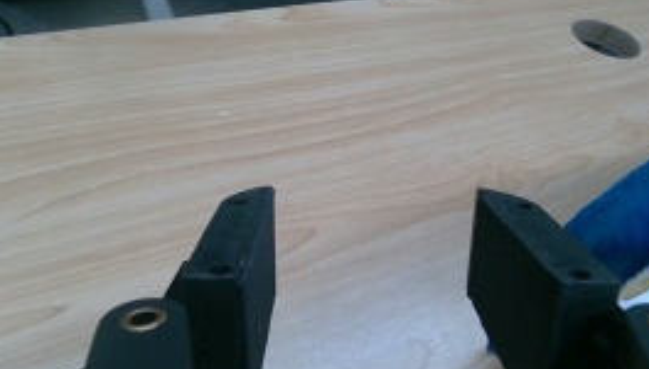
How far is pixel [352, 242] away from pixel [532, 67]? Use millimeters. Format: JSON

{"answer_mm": 196}

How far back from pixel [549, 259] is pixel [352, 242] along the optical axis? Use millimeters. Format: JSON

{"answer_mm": 148}

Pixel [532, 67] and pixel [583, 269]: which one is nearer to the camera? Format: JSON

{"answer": "pixel [583, 269]"}

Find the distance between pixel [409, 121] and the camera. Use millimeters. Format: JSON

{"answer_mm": 288}

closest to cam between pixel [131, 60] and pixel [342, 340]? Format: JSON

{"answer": "pixel [342, 340]"}

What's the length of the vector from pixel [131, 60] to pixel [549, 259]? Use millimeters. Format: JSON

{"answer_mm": 266}

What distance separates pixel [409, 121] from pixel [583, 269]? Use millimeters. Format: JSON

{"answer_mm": 219}

